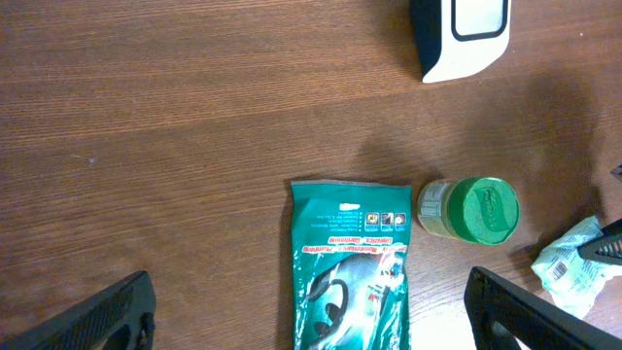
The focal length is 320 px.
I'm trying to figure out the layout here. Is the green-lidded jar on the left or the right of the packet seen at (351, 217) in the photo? Right
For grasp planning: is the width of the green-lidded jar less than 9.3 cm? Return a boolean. True
